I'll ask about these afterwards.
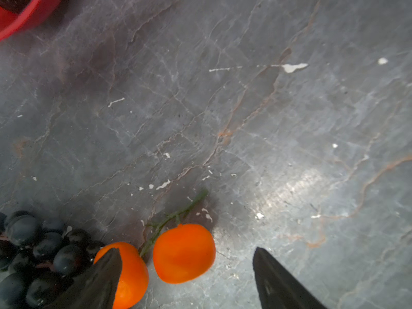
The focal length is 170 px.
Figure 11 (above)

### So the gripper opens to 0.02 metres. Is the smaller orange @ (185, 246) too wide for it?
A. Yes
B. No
A

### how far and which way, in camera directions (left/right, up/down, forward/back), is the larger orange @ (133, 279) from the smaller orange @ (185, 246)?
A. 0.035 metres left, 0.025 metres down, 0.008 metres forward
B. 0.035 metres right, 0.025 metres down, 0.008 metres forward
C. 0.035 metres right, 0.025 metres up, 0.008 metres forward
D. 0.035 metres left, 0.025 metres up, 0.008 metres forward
A

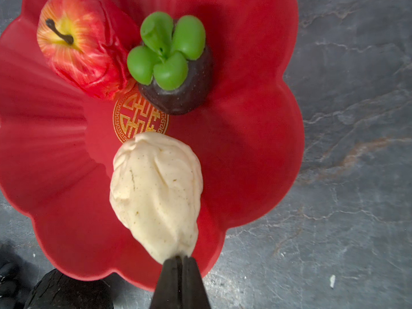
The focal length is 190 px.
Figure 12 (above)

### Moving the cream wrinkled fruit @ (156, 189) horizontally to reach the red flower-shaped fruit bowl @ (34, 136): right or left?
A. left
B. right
A

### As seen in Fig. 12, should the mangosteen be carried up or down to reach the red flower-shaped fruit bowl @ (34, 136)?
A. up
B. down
B

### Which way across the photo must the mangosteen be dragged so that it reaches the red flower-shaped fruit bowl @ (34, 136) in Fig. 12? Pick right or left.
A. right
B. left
B

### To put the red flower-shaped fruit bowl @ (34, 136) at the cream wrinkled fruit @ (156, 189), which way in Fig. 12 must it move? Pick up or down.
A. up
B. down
B

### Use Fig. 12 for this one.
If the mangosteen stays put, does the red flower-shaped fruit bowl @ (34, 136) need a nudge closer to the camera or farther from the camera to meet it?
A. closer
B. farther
A

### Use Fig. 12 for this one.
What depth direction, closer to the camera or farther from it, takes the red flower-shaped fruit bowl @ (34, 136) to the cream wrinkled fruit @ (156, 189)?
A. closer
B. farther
A

